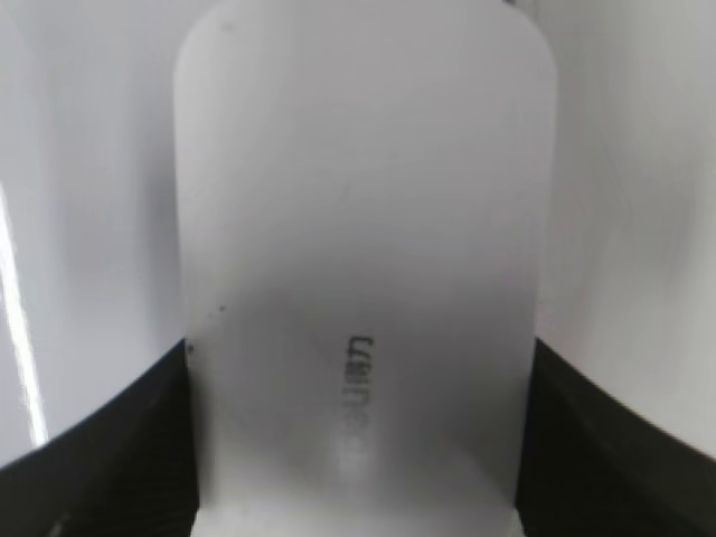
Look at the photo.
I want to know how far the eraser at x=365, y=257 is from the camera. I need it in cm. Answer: 8.9 cm
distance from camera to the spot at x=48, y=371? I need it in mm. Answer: 141 mm
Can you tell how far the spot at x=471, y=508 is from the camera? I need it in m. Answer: 0.102 m
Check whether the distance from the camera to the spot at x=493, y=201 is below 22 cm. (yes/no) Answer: yes
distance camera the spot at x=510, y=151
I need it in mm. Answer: 87 mm
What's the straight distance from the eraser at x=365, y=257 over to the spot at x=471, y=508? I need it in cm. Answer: 5.2 cm
